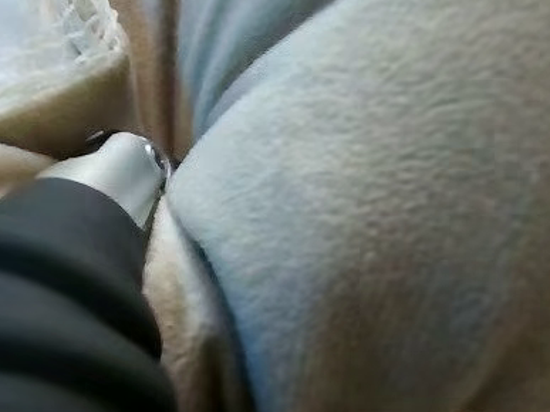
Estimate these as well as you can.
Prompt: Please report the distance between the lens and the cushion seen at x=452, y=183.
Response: 0.063 m

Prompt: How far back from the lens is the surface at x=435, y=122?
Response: 0.064 m

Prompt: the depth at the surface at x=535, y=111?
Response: 0.063 m

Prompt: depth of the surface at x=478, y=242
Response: 0.063 m

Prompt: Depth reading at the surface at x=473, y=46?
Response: 0.064 m

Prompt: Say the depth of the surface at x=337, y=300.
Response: 0.062 m

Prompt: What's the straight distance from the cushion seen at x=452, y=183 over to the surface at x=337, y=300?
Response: 0.022 m

